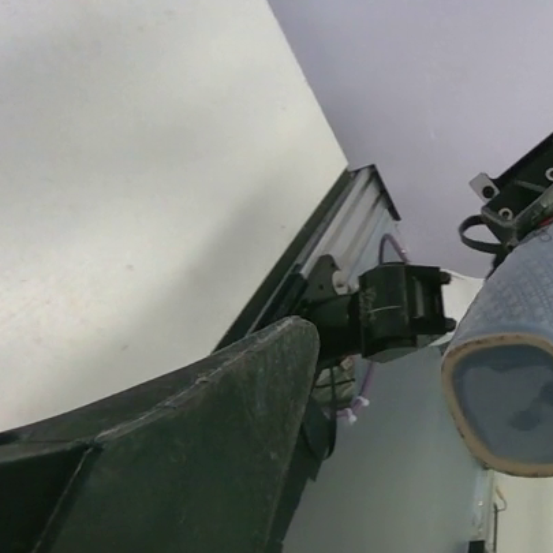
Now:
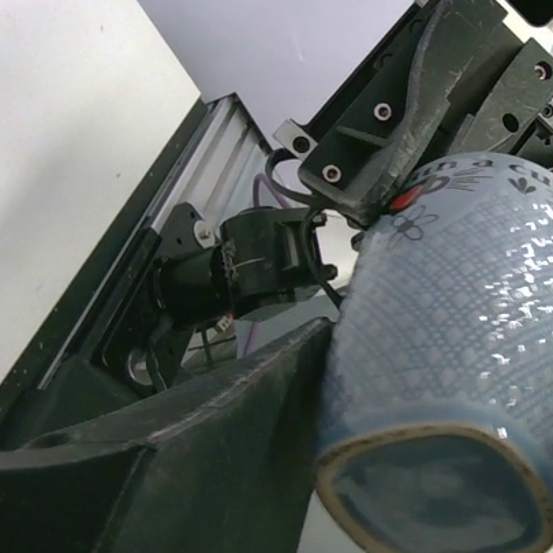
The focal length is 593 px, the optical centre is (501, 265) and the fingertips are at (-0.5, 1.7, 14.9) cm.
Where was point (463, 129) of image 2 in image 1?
out of view
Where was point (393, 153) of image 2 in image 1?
[548, 193]
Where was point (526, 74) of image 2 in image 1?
out of view
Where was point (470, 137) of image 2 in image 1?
out of view
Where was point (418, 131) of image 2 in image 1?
out of view
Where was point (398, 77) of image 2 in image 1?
out of view
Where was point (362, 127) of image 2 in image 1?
[533, 181]
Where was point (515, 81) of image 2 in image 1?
out of view
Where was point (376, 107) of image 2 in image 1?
[547, 170]
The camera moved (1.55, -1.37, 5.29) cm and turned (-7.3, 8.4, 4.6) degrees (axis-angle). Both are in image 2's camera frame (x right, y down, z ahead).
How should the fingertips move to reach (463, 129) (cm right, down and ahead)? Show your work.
Same point in image 1: out of view, so can't triangulate
Depth ≈ 20.3 cm
Right of the camera = (x - centre x) * depth / focal length = (463 - 501) * 20.3 / 593 = -1.3 cm
Down from the camera = (y - centre y) * depth / focal length = (129 - 265) * 20.3 / 593 = -4.7 cm
From the fingertips = (right, down, depth) - fingertips = (-1.3, -4.7, 20.3) - (-0.5, 1.7, 14.9) = (-0.8, -6.4, 5.4) cm
Would the fingertips close on that exact spot? no
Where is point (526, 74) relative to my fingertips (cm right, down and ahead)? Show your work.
Same point in image 1: out of view, so can't triangulate
Depth ≈ 22.8 cm
Right of the camera = (x - centre x) * depth / focal length = (526 - 501) * 22.8 / 593 = 1.0 cm
Down from the camera = (y - centre y) * depth / focal length = (74 - 265) * 22.8 / 593 = -7.3 cm
From the fingertips = (right, down, depth) - fingertips = (1.0, -7.3, 22.8) - (-0.5, 1.7, 14.9) = (1.5, -9.0, 7.9) cm
Would the fingertips close on that exact spot? no
